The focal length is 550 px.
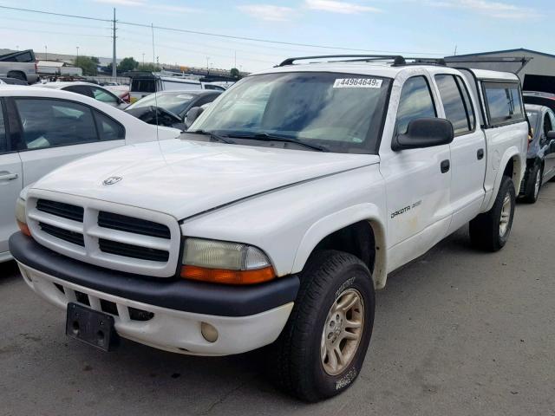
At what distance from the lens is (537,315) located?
4.31m

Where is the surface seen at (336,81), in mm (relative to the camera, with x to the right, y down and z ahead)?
(406, -868, 3775)

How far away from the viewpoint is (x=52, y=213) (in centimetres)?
291

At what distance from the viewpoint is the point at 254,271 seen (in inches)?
94.9

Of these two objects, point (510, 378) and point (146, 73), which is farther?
point (146, 73)

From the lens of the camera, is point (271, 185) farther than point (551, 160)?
No

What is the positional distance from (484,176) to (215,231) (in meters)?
3.33

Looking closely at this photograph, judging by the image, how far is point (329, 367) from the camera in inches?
118

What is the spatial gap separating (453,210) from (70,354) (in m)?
2.95

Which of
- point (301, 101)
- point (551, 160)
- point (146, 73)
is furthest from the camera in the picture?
point (146, 73)

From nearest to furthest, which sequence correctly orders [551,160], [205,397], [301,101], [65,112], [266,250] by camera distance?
[266,250]
[205,397]
[301,101]
[65,112]
[551,160]

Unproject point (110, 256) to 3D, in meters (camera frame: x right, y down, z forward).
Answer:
(-0.79, 0.23, 2.60)

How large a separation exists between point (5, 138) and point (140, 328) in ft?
9.15

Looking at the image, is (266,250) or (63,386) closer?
(266,250)

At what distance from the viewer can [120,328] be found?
2598 mm

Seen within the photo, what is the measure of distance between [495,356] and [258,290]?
6.52 ft

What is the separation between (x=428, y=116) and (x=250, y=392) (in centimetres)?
234

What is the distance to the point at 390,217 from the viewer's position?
11.1 feet

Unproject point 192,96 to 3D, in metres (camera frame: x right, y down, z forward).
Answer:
(-1.62, -2.13, 10.56)

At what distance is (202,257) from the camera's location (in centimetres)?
240

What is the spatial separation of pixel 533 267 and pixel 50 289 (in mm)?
4555

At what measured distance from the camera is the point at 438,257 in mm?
5711

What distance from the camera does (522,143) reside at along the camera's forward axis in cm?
595
